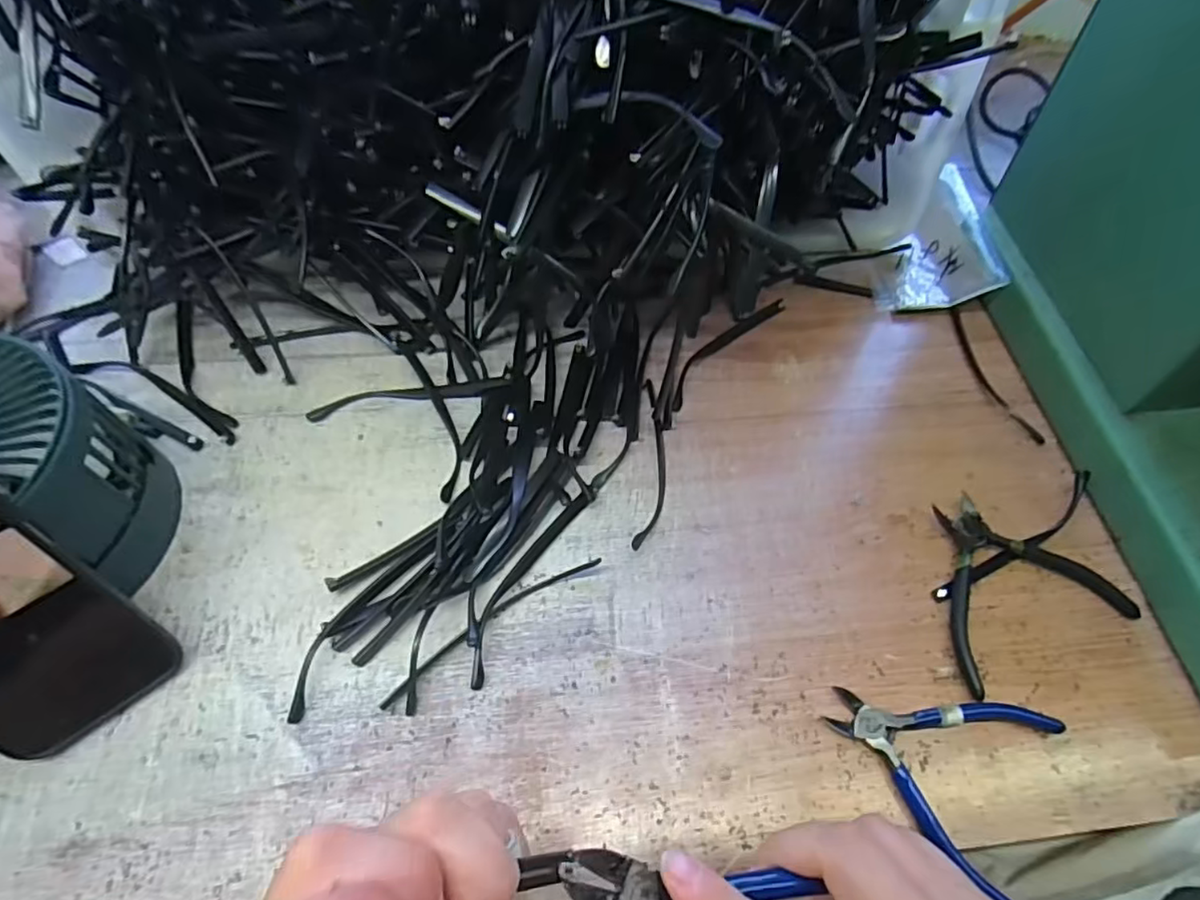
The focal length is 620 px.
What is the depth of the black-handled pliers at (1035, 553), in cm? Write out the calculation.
Edges: (1087, 472), (976, 700)
Real span parallel to the image plane ≈ 15.4 cm
Span in the image = sqrt((1087 - 976)^2 + (700 - 472)^2) = 254 px
Depth = focal length * real span / span in the image = 620 * 15.4 / 254 = 37.6 cm
